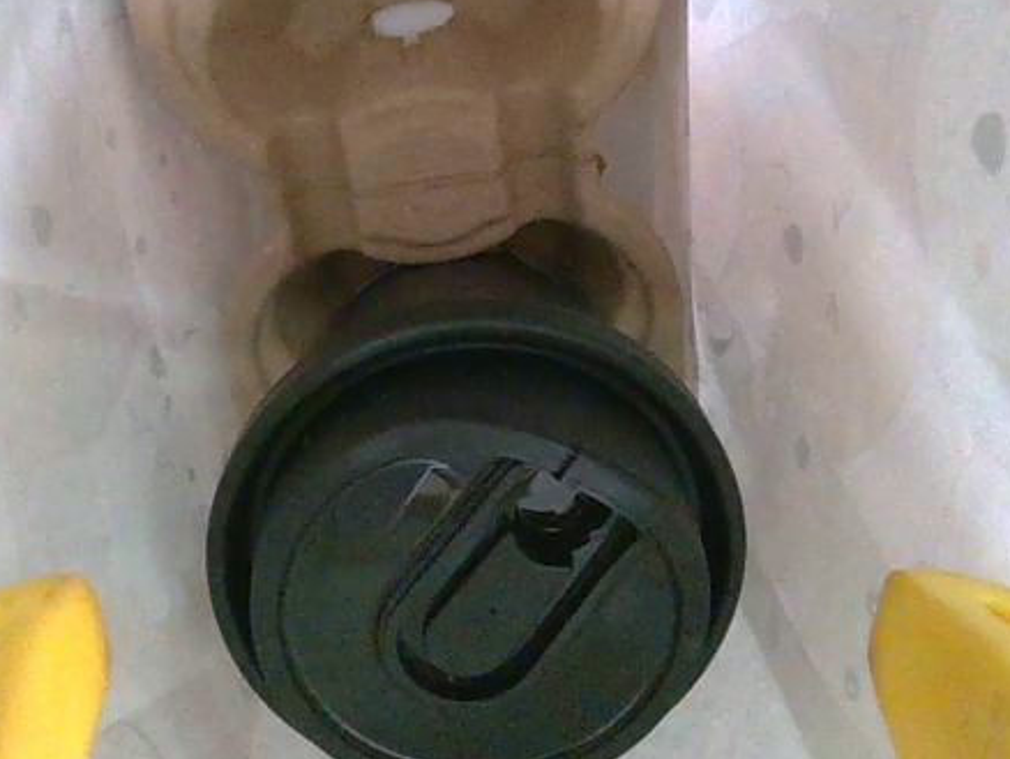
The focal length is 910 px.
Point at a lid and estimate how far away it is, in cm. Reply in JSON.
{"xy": [312, 494], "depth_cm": 12.5}
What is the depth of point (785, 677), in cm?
17.4
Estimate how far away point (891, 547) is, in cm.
14.4
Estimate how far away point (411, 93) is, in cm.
18.8
